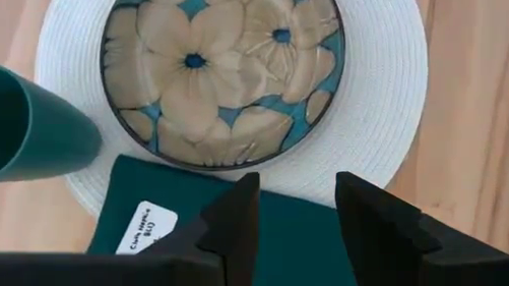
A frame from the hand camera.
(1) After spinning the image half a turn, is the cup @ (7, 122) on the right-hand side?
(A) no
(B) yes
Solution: B
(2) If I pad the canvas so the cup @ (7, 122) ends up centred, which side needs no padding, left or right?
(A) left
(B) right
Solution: B
